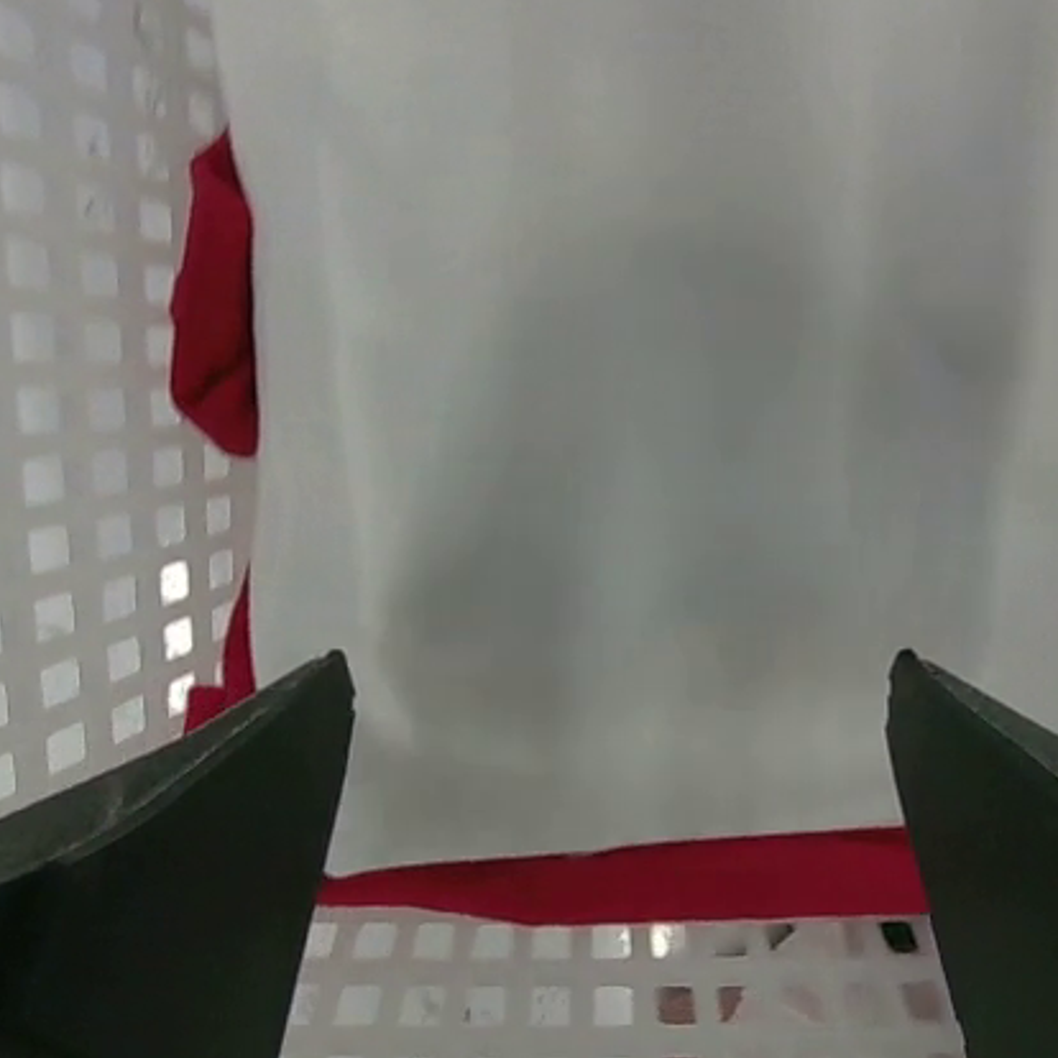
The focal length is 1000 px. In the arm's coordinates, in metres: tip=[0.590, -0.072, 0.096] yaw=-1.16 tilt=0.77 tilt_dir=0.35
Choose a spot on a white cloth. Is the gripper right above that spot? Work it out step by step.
White cloth: at (642, 251)
Where the gripper would land: (609, 652)
Offset right in the picture ~ 0.005 m
Offset up in the picture ~ 0.066 m
Picture right, in the arm's axes = (cos(yaw), sin(yaw)) = (cos(-1.16), sin(-1.16)) = (0.399, -0.917)
Picture up, in the arm's axes = (-sin(yaw), cos(yaw)) = (0.917, 0.399)
Move = offset right * picture right + offset up * picture up = 0.005 * (0.399, -0.917) + 0.066 * (0.917, 0.399) = (0.063, 0.022) m
New position = tip + move = (0.590, -0.072) + (0.063, 0.022) = (0.653, -0.050) m
Distance to move = sqrt(0.063**2 + 0.022**2) = 0.067 m
Lined up (within 0.02 m)? 0.067 >= 0.02, so no
